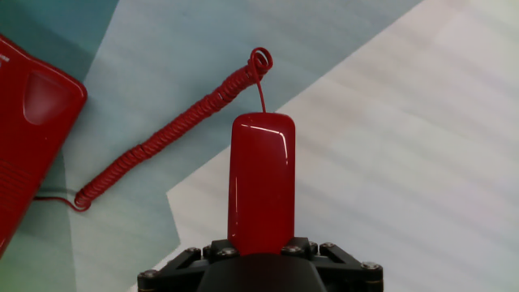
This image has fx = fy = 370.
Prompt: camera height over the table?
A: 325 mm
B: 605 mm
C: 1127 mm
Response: A

